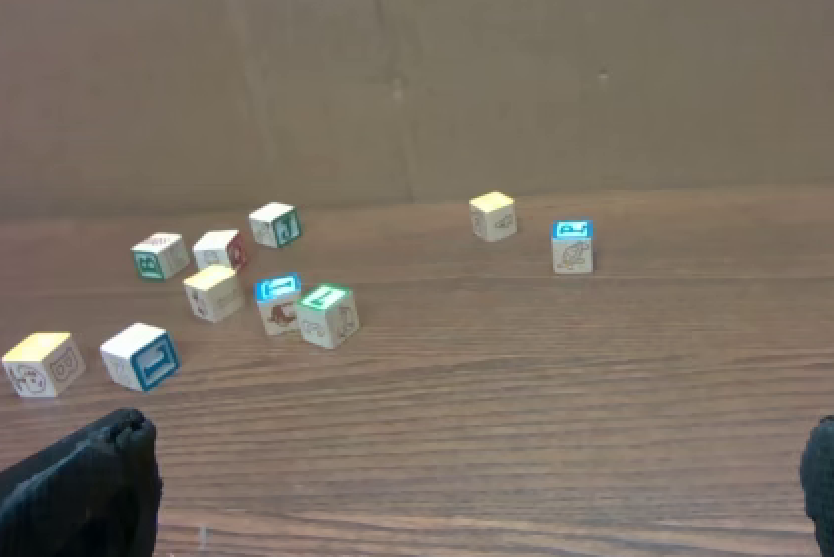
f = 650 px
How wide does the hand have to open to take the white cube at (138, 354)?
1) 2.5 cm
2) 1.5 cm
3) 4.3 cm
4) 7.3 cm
3) 4.3 cm
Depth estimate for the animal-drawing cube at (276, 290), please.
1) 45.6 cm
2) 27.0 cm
1) 45.6 cm
